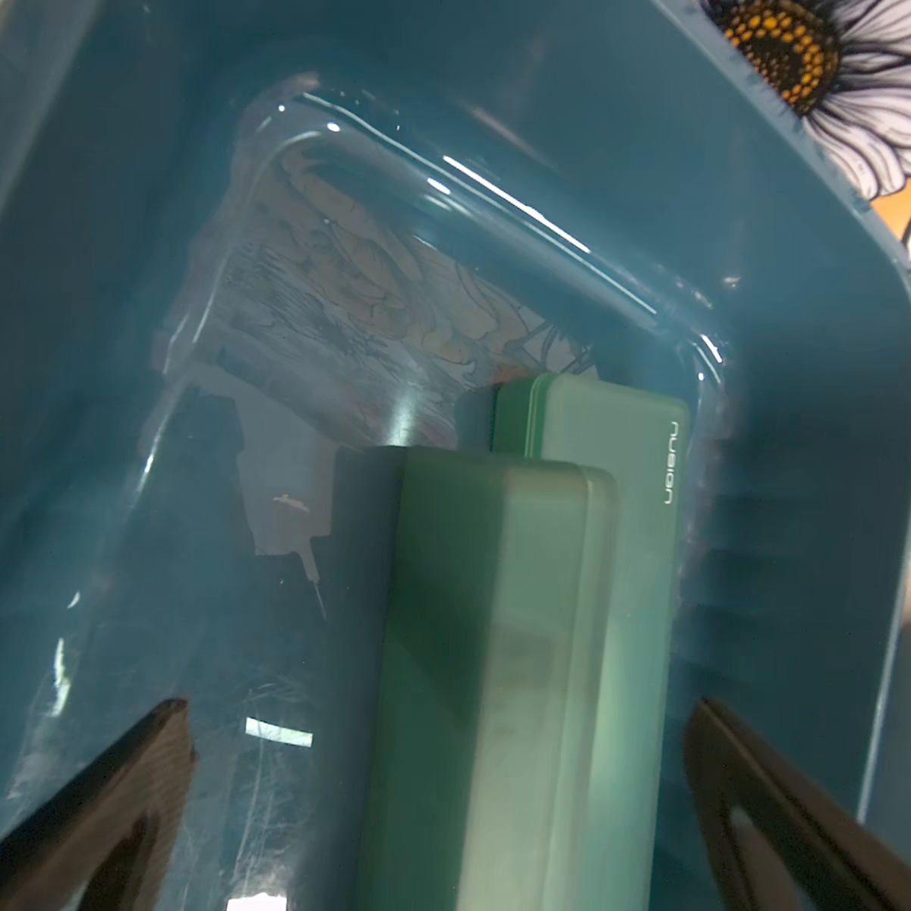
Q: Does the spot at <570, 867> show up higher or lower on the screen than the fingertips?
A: lower
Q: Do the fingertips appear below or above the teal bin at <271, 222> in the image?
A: below
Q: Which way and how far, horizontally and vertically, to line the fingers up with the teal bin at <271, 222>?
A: 48 mm left, 75 mm up
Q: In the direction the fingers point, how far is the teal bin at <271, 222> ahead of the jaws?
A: 88 mm
